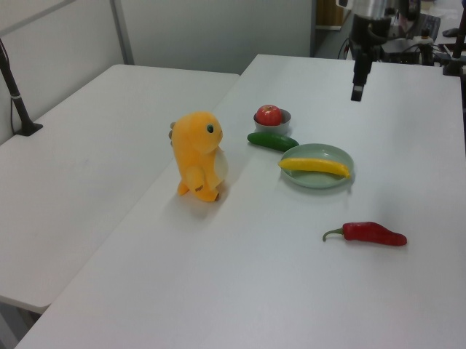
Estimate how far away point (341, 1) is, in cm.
92.9
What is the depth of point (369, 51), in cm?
90.4
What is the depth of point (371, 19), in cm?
87.8
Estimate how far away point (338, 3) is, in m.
0.939
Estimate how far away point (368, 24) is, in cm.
88.2
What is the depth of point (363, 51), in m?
0.908
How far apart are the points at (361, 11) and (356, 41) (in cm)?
6.0
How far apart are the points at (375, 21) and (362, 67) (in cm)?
10.6
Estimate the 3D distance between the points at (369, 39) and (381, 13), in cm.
5.4
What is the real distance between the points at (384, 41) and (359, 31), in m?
0.055
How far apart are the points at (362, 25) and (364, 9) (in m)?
0.032
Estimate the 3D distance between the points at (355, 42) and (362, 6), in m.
0.072
